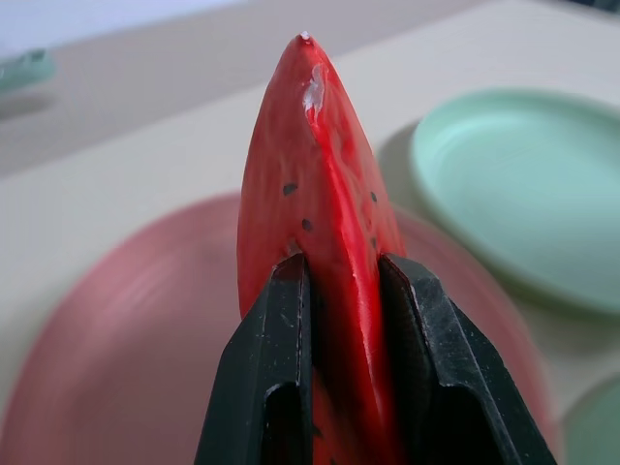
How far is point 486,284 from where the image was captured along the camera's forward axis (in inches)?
7.61

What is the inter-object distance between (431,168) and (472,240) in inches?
3.02

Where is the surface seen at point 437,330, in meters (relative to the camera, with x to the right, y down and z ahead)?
(0.021, 0.016, 0.064)

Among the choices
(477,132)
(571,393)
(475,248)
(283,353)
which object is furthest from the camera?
(477,132)

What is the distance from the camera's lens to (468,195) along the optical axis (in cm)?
24.8

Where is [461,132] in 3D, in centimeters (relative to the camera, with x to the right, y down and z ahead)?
(11.9, -8.1, 29.8)

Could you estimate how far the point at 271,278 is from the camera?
75 mm

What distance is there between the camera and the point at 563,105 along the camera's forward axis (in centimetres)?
30.2

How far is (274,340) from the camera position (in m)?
0.06

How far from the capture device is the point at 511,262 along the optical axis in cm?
19.7

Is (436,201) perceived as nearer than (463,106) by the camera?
Yes

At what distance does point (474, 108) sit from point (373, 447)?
0.31 metres

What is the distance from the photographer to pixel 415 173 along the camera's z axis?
0.26 meters

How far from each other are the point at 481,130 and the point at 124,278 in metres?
0.27

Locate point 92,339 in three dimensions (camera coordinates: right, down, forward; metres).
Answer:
(-0.103, 0.050, 0.180)

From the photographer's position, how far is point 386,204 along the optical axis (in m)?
0.10

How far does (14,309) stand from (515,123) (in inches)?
14.05

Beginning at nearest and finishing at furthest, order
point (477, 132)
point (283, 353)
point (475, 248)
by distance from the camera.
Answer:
point (283, 353) < point (475, 248) < point (477, 132)

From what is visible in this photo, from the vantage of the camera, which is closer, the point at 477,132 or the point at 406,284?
the point at 406,284

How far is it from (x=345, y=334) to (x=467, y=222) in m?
0.18

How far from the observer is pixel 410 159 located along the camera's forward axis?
270 millimetres

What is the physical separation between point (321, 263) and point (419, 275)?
0.02 meters

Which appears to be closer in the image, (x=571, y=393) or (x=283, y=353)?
(x=283, y=353)
